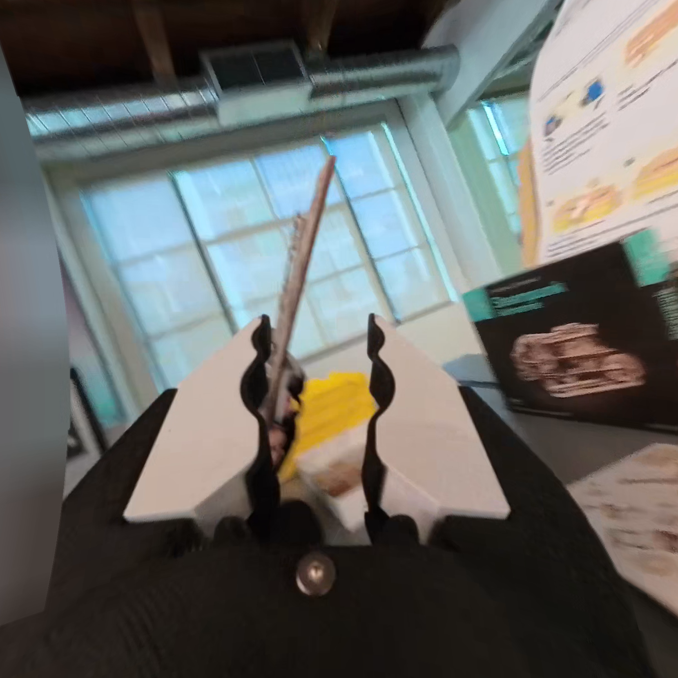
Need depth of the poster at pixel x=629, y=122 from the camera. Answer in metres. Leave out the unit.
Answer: 0.35
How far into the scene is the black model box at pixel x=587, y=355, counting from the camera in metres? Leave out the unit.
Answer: 0.33
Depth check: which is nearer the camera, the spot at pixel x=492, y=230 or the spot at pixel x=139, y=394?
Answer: spot at pixel x=139, y=394
